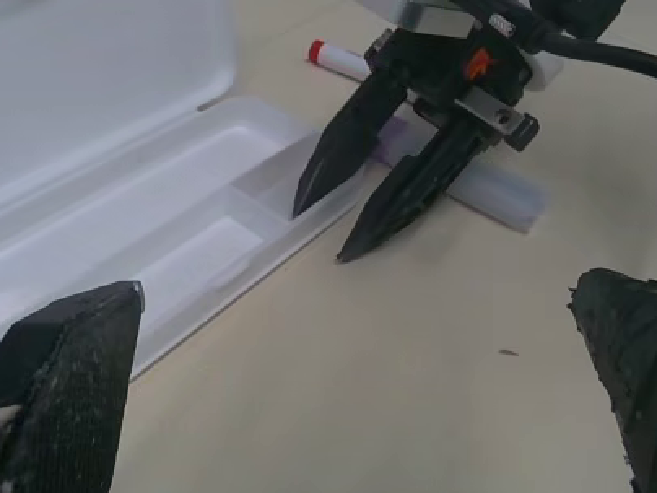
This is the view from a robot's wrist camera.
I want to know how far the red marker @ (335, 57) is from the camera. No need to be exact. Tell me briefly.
The red marker @ (335, 57) sits 40cm from the camera.
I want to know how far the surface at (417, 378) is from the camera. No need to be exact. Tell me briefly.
The surface at (417, 378) sits 24cm from the camera.
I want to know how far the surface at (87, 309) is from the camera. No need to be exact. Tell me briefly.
The surface at (87, 309) sits 8cm from the camera.
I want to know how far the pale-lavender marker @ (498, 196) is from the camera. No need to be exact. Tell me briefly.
The pale-lavender marker @ (498, 196) sits 31cm from the camera.
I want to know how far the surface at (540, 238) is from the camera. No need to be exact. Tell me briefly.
The surface at (540, 238) sits 31cm from the camera.
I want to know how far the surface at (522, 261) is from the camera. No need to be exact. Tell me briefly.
The surface at (522, 261) sits 29cm from the camera.
